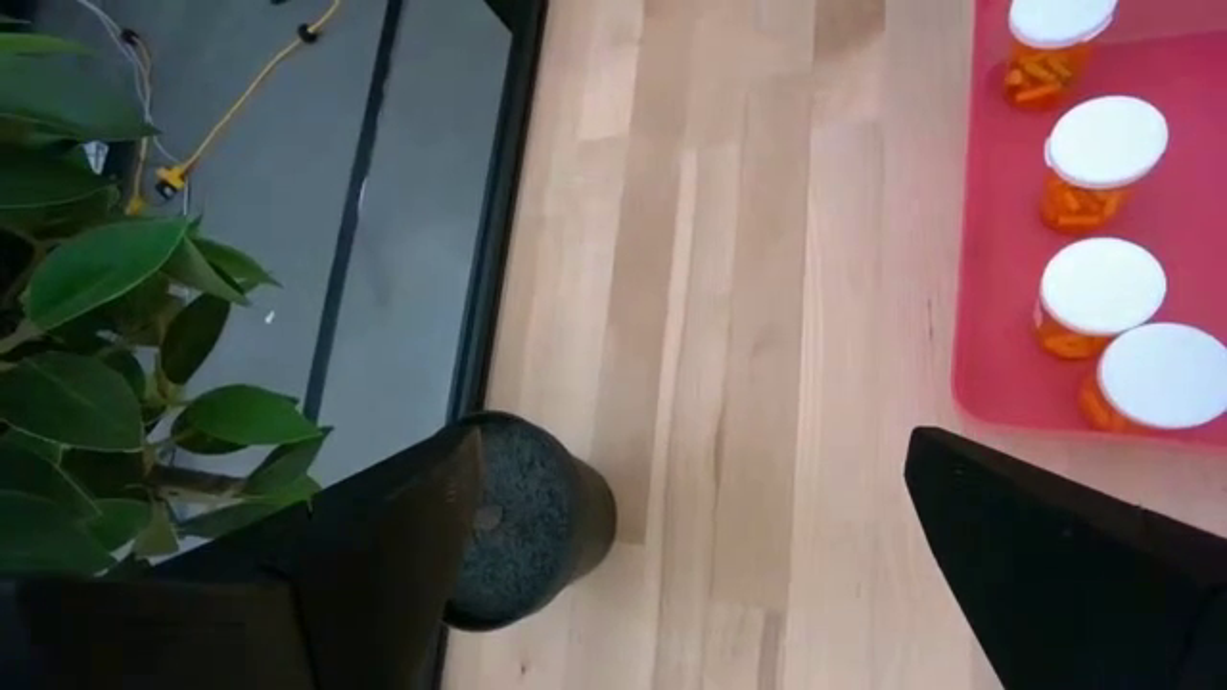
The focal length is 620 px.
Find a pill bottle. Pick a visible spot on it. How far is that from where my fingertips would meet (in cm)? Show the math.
Where the fingertips would meet: pixel (676, 459), depth ≈ 11.0 cm
Pill bottle: pixel (1105, 278), depth ≈ 27.6 cm
Forward = object depth - fingertip depth = 27.6 - 11.0 = 16.6 cm
Right of the fingertips ≈ 20.8 cm
Down from the fingertips ≈ -5.1 cm
Distance = √(forward² + right² + down²) = √(16.6² + 20.8² + (-5.1)²) = 27.1 cm
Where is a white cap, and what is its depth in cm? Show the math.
Position in the image: (1164, 361)
Edge pixels: (1162, 324), (1162, 428)
Apparent size = 428 - 324 = 104 px
True size ≈ 4.4 cm
Depth = focal length · true size / apparent size = 620 · 4.4 / 104 = 26.2 cm
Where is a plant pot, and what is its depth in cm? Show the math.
Position in the image: (547, 514)
Edge pixels: (528, 614), (539, 428)
Apparent size = √((539 - 528)² + (614 - 428)²) = 186 px
True size ≈ 9.8 cm
Depth = focal length · true size / apparent size = 620 · 9.8 / 186 = 32.7 cm
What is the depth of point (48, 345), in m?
0.140
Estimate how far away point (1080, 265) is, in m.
0.281
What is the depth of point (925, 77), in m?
0.406
